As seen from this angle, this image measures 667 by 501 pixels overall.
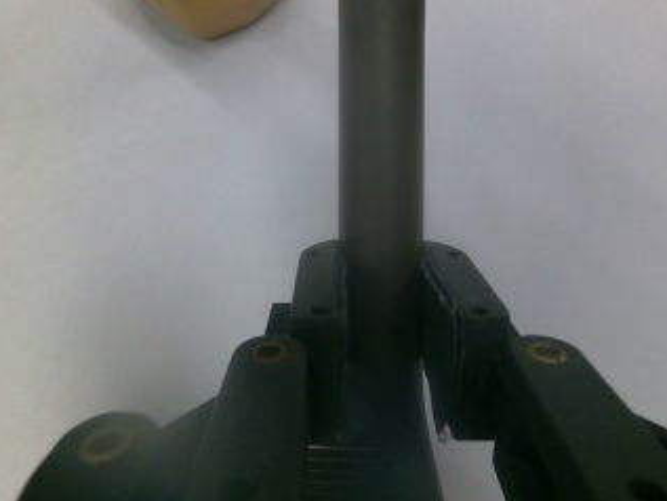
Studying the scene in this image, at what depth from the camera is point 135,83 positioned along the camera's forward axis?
20.9cm

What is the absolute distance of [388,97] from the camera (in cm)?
7.8

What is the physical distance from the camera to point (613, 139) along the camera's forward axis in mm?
184

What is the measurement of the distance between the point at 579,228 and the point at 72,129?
0.220m

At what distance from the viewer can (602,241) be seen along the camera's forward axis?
17.4cm

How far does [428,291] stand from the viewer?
0.085 meters

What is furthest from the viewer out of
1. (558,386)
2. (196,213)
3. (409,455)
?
(196,213)

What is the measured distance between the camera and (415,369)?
0.088m

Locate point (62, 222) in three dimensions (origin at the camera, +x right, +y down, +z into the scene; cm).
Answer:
(-11.5, -1.2, 19.5)

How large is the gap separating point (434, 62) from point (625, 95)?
0.081 metres

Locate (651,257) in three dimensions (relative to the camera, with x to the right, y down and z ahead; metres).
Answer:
(0.120, 0.003, 0.171)

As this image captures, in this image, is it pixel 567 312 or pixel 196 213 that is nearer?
pixel 567 312

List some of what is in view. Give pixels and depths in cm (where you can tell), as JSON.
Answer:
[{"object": "round grey handle", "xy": [377, 125], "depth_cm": 7.9}, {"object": "pouch", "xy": [209, 15]}]

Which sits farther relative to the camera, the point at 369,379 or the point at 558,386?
the point at 369,379

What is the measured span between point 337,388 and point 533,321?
0.397 feet

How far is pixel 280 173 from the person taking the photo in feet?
0.630

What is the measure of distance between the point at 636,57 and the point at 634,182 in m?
0.058

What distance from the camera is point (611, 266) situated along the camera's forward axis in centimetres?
17.1
